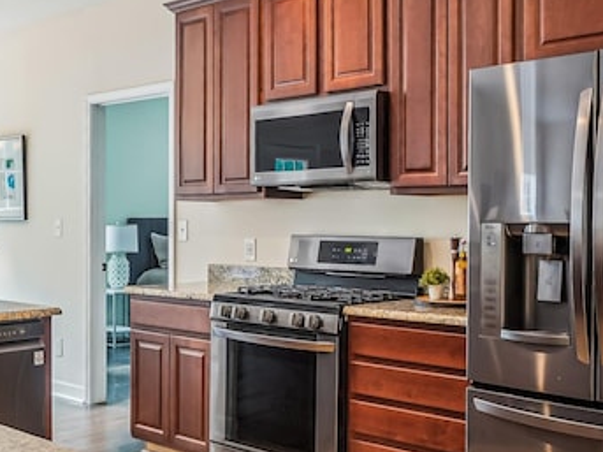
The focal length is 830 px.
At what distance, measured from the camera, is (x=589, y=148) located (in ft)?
7.92

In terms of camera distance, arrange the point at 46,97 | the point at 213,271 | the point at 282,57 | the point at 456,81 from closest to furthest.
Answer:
the point at 456,81 → the point at 282,57 → the point at 213,271 → the point at 46,97

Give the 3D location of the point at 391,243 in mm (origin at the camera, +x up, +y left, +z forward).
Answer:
(-77, -392, 3684)

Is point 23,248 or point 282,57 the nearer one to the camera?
point 282,57

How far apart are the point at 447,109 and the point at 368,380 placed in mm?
1078

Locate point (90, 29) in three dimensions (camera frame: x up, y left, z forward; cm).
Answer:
(127, 136, 524)

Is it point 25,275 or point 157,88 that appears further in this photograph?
point 25,275

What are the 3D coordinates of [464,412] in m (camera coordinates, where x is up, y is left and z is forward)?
(-0.63, -0.55, 2.86)

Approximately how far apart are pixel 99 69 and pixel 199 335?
86.3 inches

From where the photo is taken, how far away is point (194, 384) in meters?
3.83

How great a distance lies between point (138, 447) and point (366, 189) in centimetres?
181

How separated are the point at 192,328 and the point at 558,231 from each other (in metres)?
1.86

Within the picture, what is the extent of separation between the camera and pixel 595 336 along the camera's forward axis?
2.41 meters

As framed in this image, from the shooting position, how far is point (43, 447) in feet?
4.24

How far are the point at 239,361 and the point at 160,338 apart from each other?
0.60m

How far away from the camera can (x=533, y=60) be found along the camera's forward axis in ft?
8.93

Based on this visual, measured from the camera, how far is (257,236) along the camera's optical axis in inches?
169

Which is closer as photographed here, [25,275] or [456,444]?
[456,444]

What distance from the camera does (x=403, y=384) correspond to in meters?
3.04

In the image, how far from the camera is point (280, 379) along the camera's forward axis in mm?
3388

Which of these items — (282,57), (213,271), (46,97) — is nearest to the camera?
(282,57)

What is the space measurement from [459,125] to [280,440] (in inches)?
57.0

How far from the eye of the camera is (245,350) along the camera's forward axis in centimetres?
352
